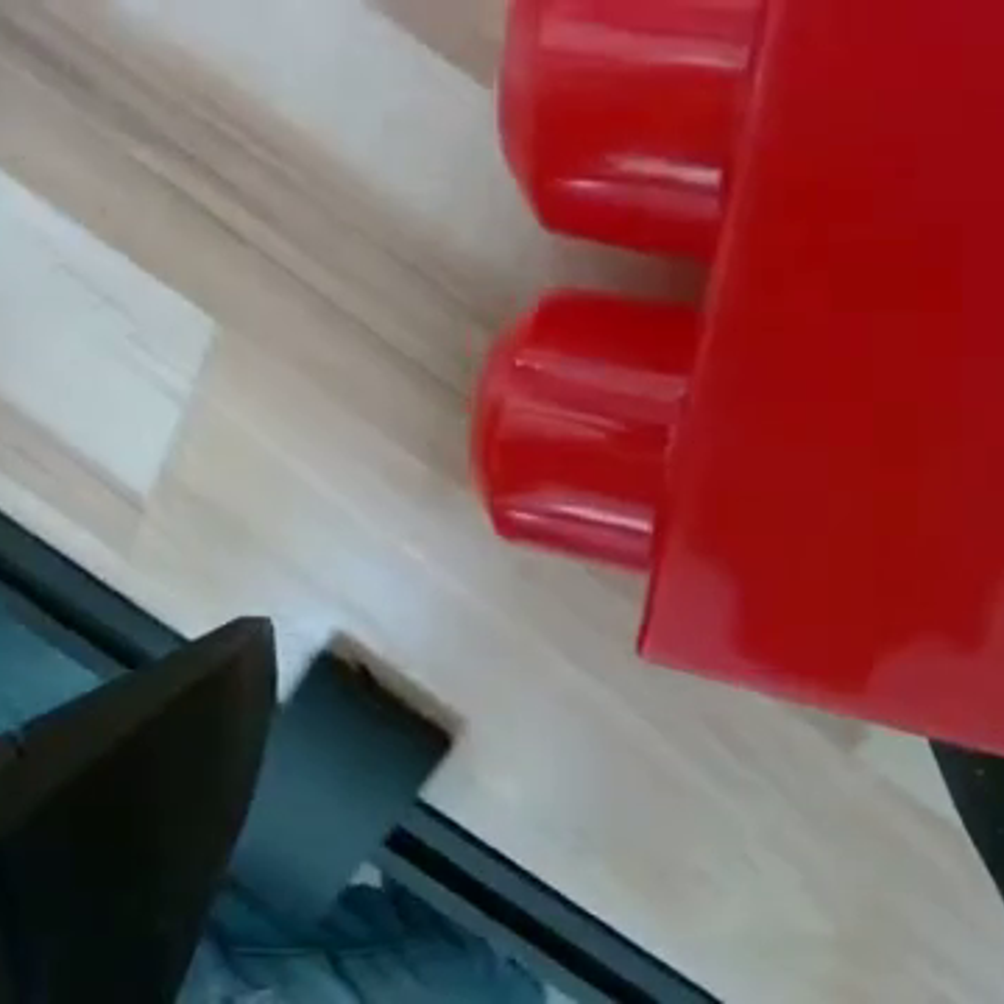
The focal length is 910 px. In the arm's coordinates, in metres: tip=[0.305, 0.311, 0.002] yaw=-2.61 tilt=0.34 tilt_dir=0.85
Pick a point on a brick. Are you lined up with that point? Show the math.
Brick: pixel (935, 333)
Going straight down, the gripper lands at: (624, 614)
Gap right in the image ≈ 0.027 m
Gap up in the image ≈ 0.048 m
Image right, in the arm's axes = (cos(yaw), sin(yaw)) = (cos(-2.61), sin(-2.61)) = (-0.862, -0.507)
Image up, in the arm's axes = (-sin(yaw), cos(yaw)) = (0.507, -0.862)
Move = gap right × image right + gap up × image up = 0.027 × (-0.862, -0.507) + 0.048 × (0.507, -0.862) = (0.001, -0.055) m
Target = tip + move = (0.305, 0.311) + (0.001, -0.055) = (0.306, 0.256) m
Length of the move = √(0.001² + (-0.055)²) = 0.055 m
Lined up (within 0.02 m)? 0.055 ≥ 0.02, so no
